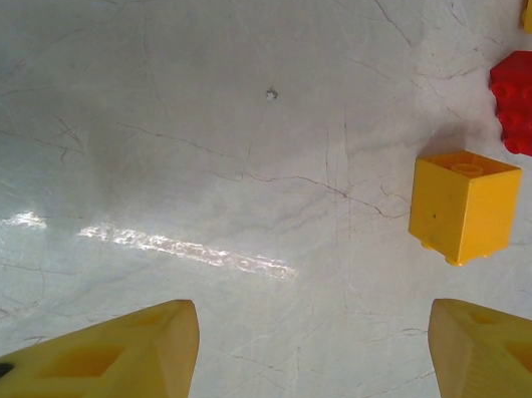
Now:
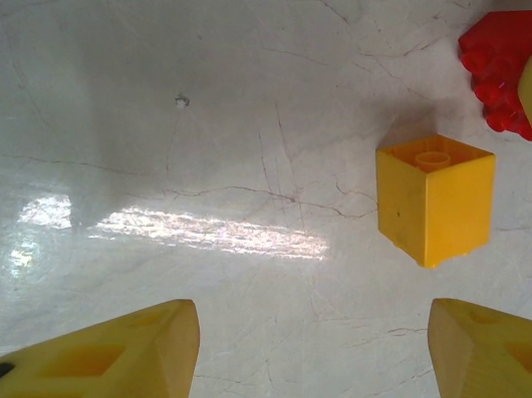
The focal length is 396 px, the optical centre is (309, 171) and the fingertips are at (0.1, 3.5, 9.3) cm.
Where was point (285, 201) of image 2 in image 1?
[338, 195]
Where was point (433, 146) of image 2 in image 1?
[463, 160]
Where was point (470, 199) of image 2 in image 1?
[499, 205]
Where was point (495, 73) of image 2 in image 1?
[521, 102]
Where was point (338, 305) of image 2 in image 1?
[366, 299]
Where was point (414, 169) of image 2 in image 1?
[456, 175]
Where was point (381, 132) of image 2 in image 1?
[422, 143]
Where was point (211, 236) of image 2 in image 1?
[273, 221]
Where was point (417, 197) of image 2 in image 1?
[458, 199]
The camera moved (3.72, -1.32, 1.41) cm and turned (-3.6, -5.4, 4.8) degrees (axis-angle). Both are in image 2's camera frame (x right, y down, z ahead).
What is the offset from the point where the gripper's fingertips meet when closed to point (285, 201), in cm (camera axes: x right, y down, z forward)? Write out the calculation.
Same point in image 1: (338, 195)
Lens distortion: small
Without the rotation = (338, 195) rotated by (3.6, 5.4, -4.8) degrees = (377, 166)
Shift in x = 377 - 285 = 92 px
Pixels from centre = 377 - 309 = 68 px
Depth = (focal length × move right - pixels from centre × move ahead) / shift = (396 × 3.72 - 68 × 1.41) / 92 = (1473.12 - 95.88) / 92 = 1377.24 / 92 = 15.0 cm
Right of the camera = (x - centre x) × depth / focal length = (285 - 309) × 15.0 / 396 = -0.9 cm
Down from the camera = (y - centre y) × depth / focal length = (201 - 171) × 15.0 / 396 = 1.1 cm
Offset = (right, down, depth) - fingertips = (-0.9, 1.1, 15.0) - (0.1, 3.5, 9.3) = (-1.0, -2.4, 5.7) cm
Is that point where the fingertips would close? no
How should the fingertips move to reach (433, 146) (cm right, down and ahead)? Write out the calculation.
Same point in image 1: (463, 160)
Lens distortion: small
Without the rotation = (463, 160) rotated by (3.6, 5.4, -4.8) degrees = (506, 119)
Shift in x = 506 - 433 = 73 px
Pixels from centre = 506 - 309 = 197 px
Depth = (focal length × move right - pixels from centre × move ahead) / shift = (396 × 3.72 - 197 × 1.41) / 73 = (1473.12 - 277.77) / 73 = 1195.35 / 73 = 16.4 cm
Right of the camera = (x - centre x) × depth / focal length = (433 - 309) × 16.4 / 396 = 5.1 cm
Down from the camera = (y - centre y) × depth / focal length = (146 - 171) × 16.4 / 396 = -1.0 cm
Offset = (right, down, depth) - fingertips = (5.1, -1.0, 16.4) - (0.1, 3.5, 9.3) = (5.0, -4.5, 7.1) cm
Is that point where the fingertips would close? no
